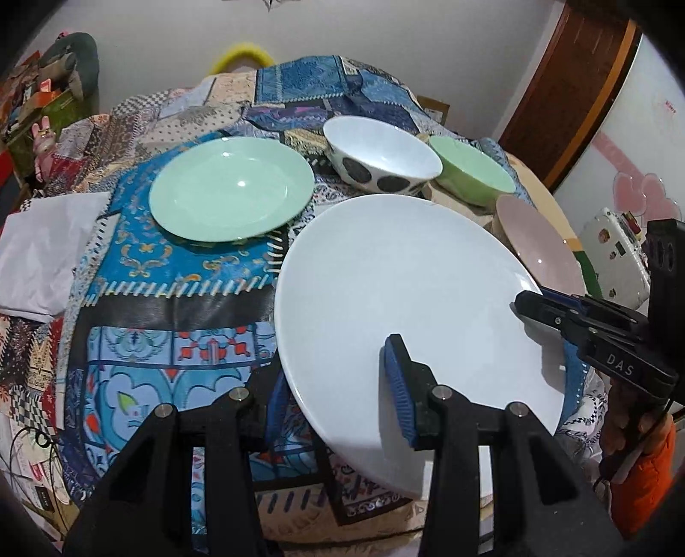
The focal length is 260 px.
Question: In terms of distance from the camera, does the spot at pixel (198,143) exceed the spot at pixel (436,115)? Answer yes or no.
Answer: no

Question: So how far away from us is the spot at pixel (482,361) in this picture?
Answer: 0.138 meters

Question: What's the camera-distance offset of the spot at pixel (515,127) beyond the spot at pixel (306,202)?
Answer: 1.386 meters

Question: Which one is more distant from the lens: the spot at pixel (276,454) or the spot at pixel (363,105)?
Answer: the spot at pixel (363,105)

